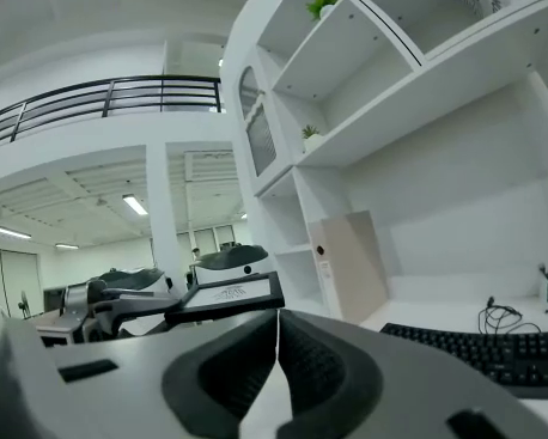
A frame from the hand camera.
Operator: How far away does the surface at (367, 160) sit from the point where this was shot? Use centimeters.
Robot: 60.5
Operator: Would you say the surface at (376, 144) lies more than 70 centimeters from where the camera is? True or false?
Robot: false
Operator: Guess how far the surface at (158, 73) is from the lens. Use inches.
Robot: 93.7
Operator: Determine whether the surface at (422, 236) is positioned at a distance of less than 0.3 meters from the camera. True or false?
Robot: false
